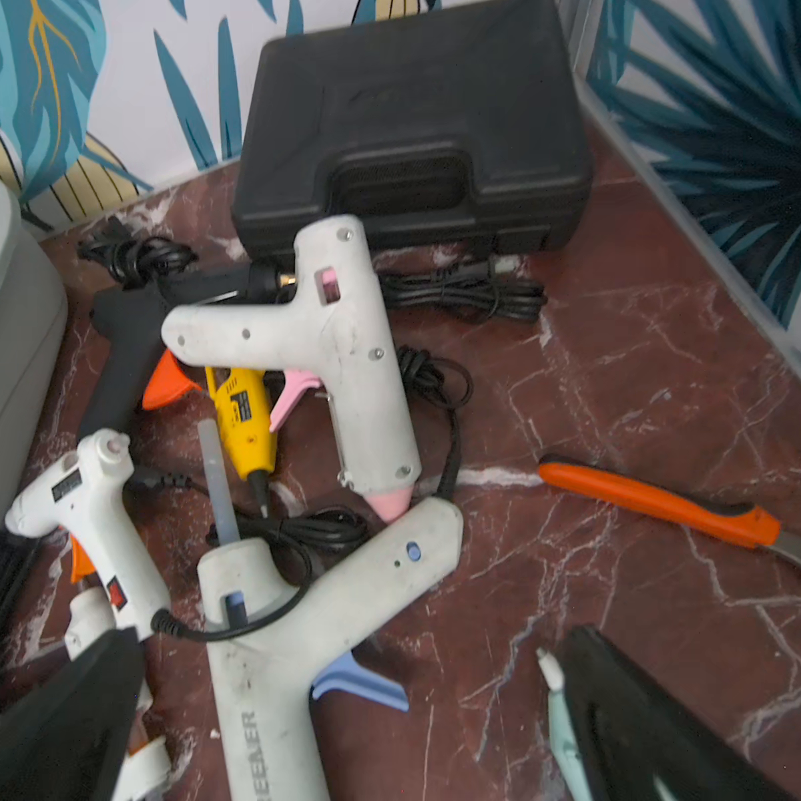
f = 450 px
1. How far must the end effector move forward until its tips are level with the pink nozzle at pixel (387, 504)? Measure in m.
0.141 meters
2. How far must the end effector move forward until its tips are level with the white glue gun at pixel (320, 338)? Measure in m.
0.172 meters
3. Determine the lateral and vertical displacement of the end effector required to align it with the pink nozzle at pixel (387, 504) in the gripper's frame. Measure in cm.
right 2.1 centimeters, down 7.9 centimeters
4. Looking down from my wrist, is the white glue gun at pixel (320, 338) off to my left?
yes
